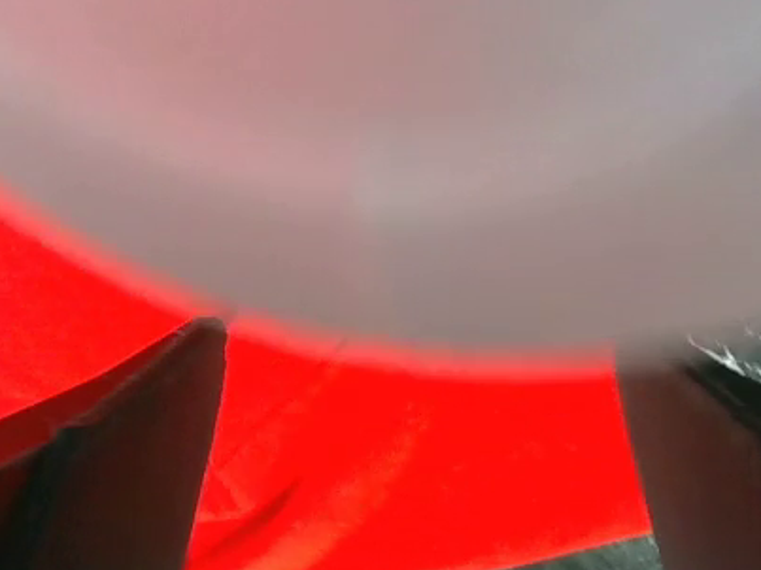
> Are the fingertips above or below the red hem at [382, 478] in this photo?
In the photo, the fingertips are above the red hem at [382, 478].
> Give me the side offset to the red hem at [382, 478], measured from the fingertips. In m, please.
About 0.013m to the left.
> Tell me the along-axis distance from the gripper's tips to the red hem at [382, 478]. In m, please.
0.015m more.
